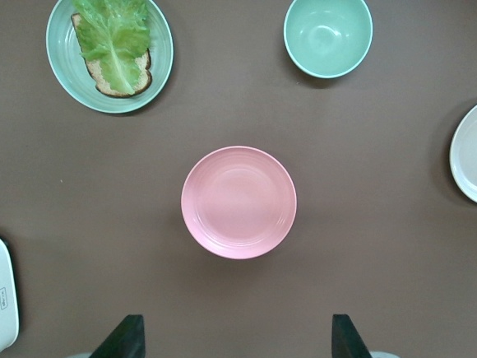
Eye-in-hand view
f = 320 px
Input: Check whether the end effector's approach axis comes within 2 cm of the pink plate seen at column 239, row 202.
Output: No.
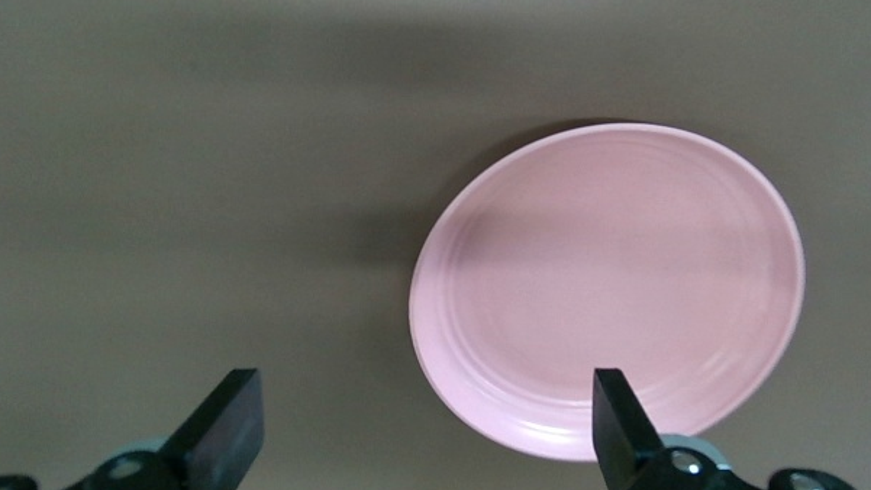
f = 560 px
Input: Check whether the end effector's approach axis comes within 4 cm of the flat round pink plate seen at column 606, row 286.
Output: No.
